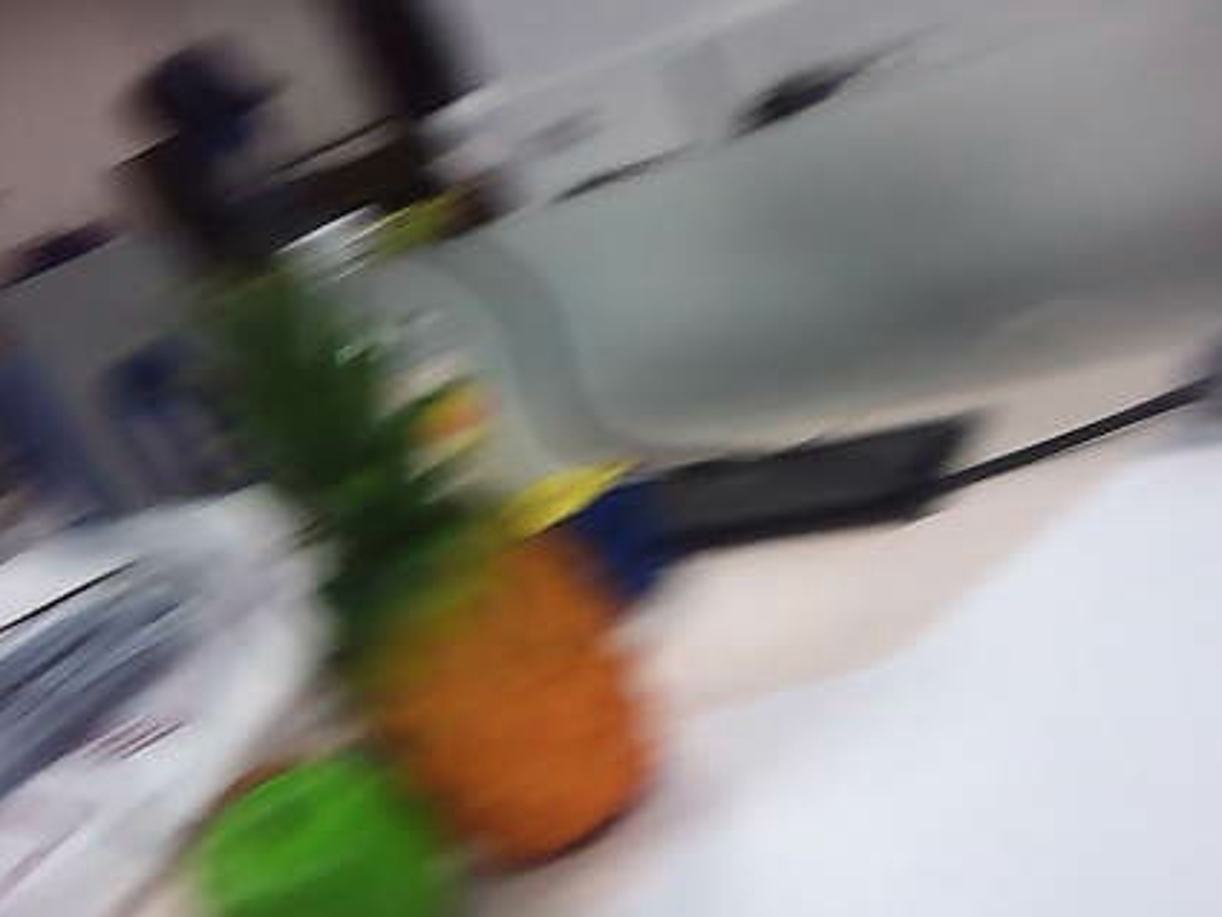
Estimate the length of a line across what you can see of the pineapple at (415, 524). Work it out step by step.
Actual size ≈ 20.8 cm
Endpoints: (278, 272), (585, 834)
Apparent size = sqrt((585 - 278)^2 + (834 - 272)^2) = 640 px
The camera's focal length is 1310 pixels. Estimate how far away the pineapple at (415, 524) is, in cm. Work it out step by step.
Distance = focal length * actual size / apparent size = 1310 * 20.8 / 640 = 42.6 cm
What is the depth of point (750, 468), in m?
0.70
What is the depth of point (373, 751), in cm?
44.4
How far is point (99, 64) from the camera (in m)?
4.52
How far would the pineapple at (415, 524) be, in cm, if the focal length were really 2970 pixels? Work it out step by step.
Distance = focal length * actual size / apparent size = 2970 * 20.8 / 640 = 96.5 cm
